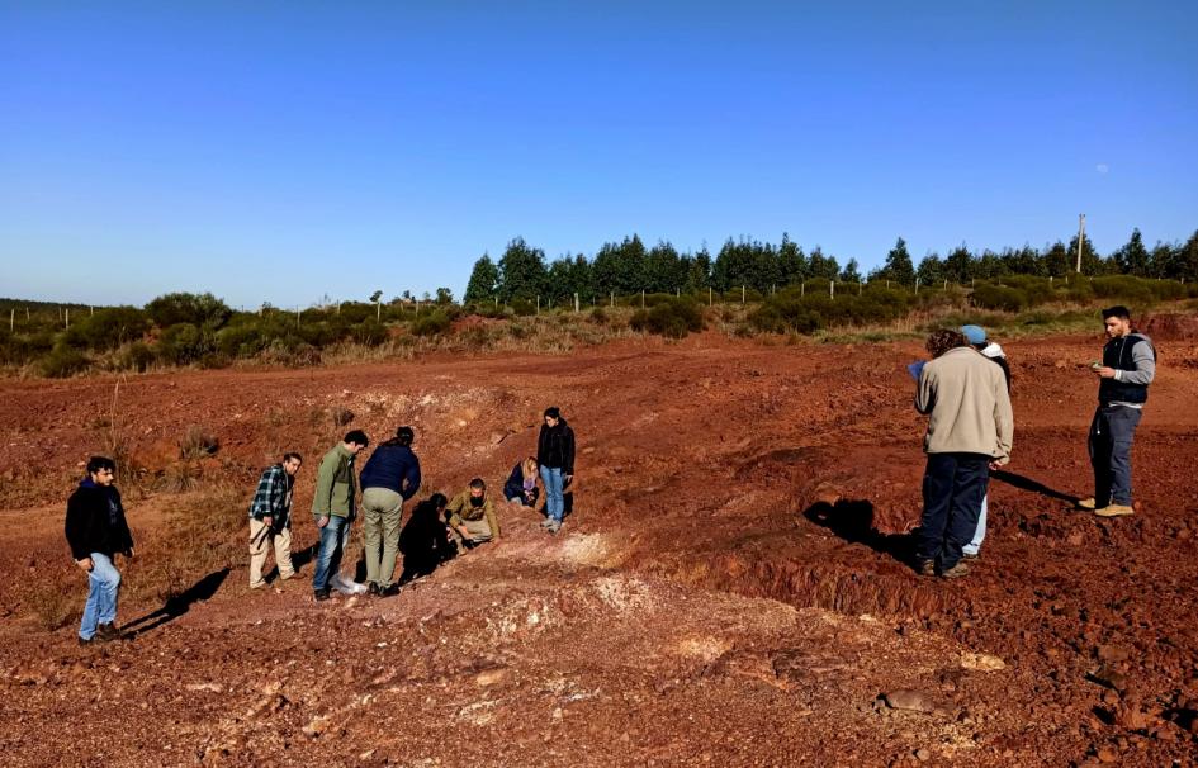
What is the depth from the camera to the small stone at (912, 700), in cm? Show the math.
Edges: (884, 697), (934, 703)
Actual size across the line of sight: about 26.4 cm
Apparent size = sqrt((934 - 884)^2 + (703 - 697)^2) = 50 px
Focal length: about 830 px
Distance = focal length * actual size / apparent size = 830 * 26.4 / 50 = 438.2 cm
